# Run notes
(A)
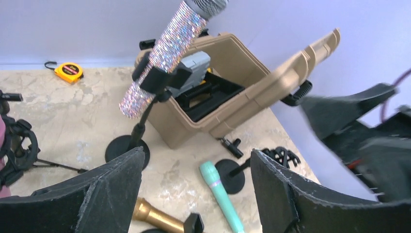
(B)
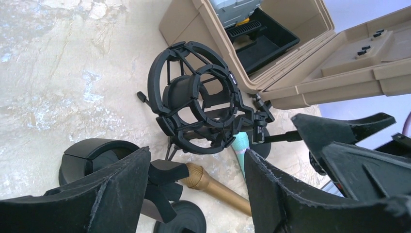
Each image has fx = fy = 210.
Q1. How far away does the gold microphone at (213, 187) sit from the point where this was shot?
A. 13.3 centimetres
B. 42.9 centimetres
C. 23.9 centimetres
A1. B

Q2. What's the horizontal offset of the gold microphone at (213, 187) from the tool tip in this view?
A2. Right 1.8 centimetres

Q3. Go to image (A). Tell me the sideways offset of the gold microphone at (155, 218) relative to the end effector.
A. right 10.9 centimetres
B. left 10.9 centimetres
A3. B

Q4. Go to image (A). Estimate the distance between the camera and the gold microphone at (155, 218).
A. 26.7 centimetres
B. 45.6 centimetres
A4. B

